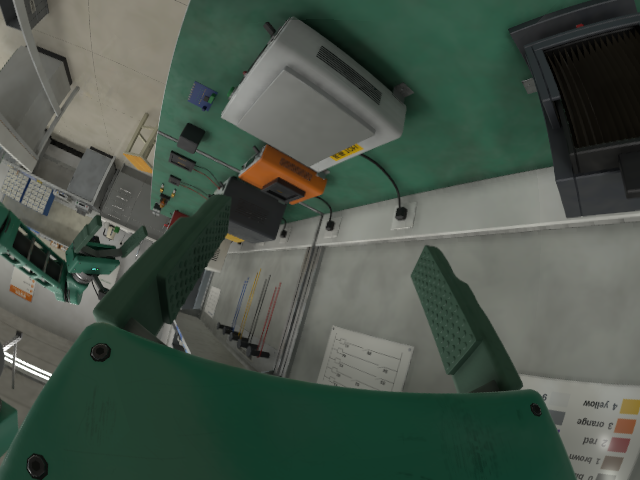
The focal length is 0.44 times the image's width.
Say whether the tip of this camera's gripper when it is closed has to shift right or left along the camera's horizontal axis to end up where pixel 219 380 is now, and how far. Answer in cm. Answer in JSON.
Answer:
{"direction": "left", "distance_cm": 2.1}

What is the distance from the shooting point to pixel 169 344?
124.72 inches

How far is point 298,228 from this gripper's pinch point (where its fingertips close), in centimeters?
106.3

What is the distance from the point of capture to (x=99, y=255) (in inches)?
17.43

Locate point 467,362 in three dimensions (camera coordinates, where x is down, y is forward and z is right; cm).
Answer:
(4.7, 9.0, 5.6)

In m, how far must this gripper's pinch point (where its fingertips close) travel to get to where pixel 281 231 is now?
1.141

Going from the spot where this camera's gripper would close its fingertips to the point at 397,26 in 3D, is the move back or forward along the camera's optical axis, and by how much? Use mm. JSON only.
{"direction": "forward", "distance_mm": 148}

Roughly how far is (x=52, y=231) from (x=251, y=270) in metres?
4.217

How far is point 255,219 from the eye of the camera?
3.179 feet

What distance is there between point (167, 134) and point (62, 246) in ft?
13.508

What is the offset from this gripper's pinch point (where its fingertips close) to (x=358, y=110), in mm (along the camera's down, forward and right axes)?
(-189, 232, 52)

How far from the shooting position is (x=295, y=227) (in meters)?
1.231

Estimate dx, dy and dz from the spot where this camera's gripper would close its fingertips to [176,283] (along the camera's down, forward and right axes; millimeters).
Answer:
(15, -61, -52)

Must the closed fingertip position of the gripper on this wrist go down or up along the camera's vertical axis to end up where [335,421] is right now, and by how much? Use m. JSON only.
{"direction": "down", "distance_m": 0.030}

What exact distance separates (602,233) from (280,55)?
0.597 metres

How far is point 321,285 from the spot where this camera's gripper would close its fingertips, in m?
0.823

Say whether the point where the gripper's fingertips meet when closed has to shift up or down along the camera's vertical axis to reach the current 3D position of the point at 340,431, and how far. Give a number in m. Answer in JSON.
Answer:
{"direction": "down", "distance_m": 0.031}

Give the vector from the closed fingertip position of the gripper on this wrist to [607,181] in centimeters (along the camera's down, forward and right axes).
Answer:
(-5.1, 0.3, 24.7)

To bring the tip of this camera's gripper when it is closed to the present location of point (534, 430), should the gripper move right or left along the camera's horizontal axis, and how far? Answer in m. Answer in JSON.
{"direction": "right", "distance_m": 0.045}

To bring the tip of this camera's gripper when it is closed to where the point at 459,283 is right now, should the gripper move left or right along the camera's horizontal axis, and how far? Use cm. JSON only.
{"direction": "right", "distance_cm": 5.9}
